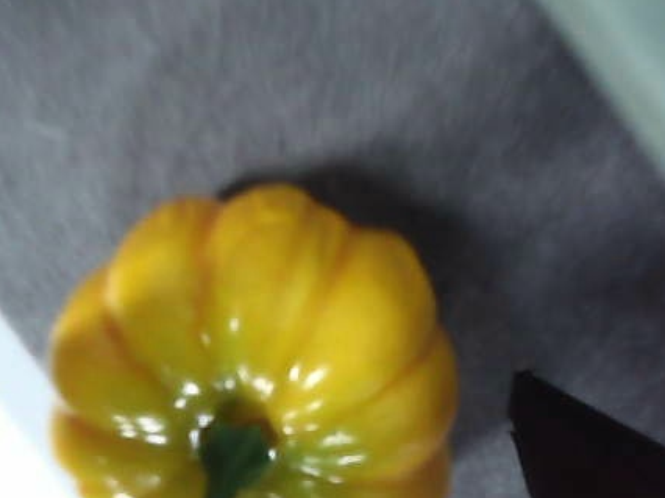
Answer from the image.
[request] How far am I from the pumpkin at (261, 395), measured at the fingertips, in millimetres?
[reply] Around 6 millimetres.
